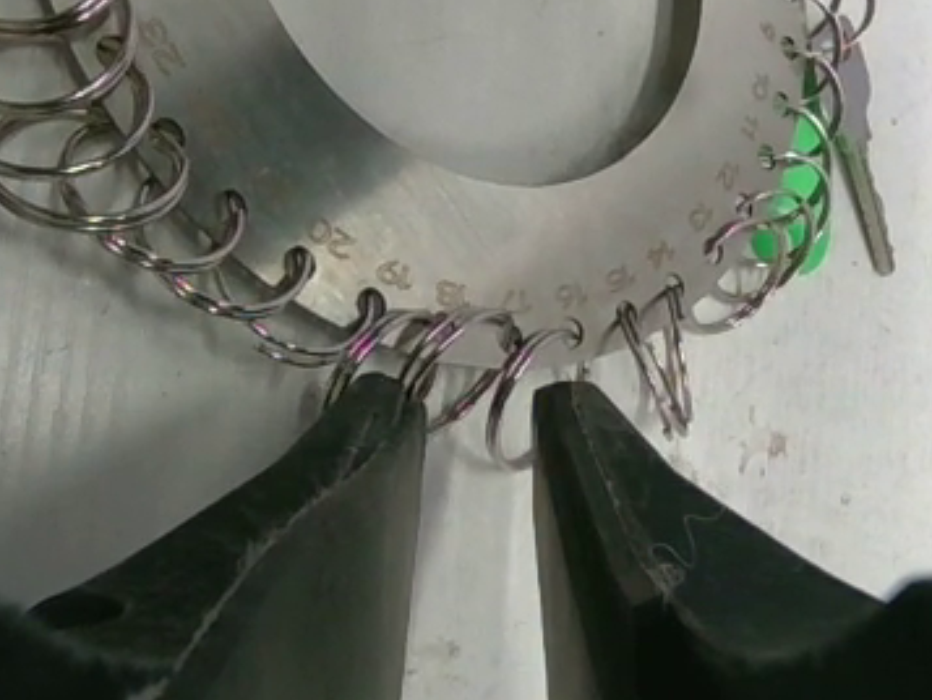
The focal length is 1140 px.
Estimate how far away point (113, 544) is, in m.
0.136
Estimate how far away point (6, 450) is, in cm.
13.0
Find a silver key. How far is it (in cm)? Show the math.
Pixel: (854, 63)
Opposite edges: (844, 62), (873, 267)
Span in pixels = √((873 - 844)² + (267 - 62)²) = 207 px
Actual span ≈ 4.2 cm
Depth = focal length · actual span / span in pixels = 1140 · 4.2 / 207 = 23.1 cm
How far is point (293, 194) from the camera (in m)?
0.152
